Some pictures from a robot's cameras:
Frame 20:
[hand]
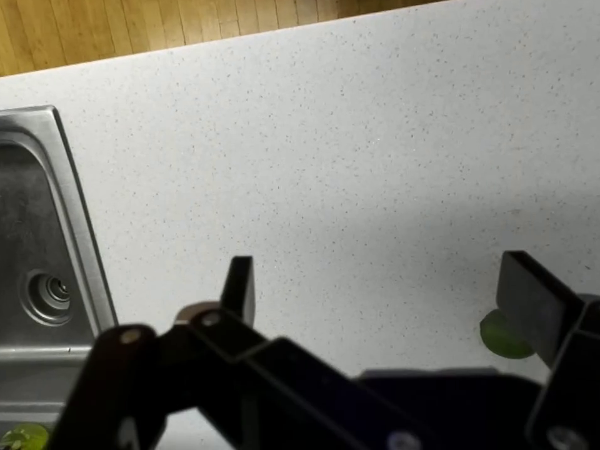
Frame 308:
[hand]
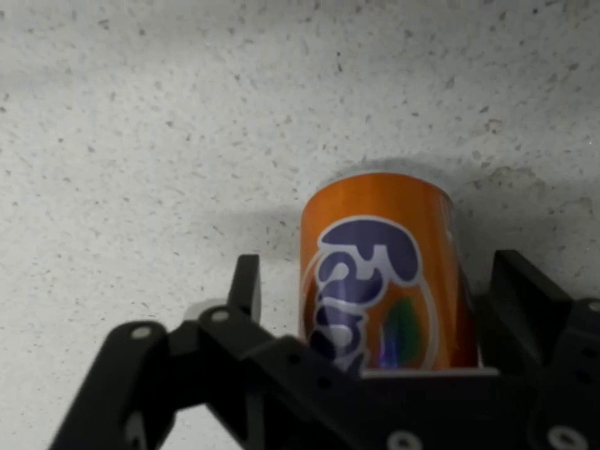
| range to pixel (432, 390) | 9 cm |
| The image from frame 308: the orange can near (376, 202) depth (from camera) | 15 cm |
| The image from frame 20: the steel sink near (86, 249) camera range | 62 cm |
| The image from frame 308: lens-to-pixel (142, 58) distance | 15 cm |
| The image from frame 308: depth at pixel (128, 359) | 10 cm |
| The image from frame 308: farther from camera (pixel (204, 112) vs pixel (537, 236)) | pixel (537, 236) |
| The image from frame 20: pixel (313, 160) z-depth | 54 cm |
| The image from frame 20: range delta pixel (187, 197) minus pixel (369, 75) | 8 cm |
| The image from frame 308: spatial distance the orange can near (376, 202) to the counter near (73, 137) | 12 cm |
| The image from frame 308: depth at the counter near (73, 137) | 17 cm |
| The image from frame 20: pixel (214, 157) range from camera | 56 cm |
